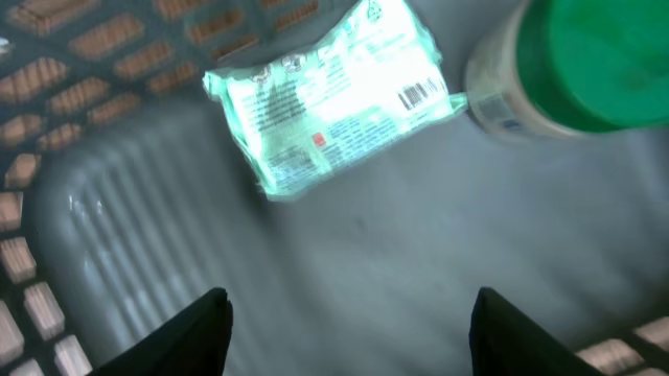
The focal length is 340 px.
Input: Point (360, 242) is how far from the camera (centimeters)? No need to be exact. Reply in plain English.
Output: It's 20 centimetres away.
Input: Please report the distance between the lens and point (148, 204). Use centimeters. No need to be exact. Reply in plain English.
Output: Looks like 21 centimetres.
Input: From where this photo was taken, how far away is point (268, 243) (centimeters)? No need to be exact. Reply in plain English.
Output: The depth is 21 centimetres.
